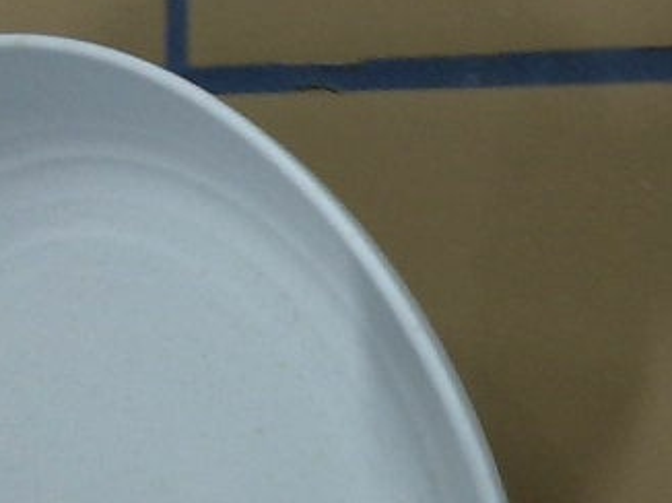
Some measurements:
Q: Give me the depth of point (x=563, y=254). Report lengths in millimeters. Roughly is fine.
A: Maybe 260 millimetres.
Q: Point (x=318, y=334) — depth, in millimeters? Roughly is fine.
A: Roughly 184 millimetres from the viewpoint.
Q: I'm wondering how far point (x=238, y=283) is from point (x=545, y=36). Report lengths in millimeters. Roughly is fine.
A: It's about 124 millimetres.
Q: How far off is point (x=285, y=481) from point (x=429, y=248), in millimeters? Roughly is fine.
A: Looks like 110 millimetres.
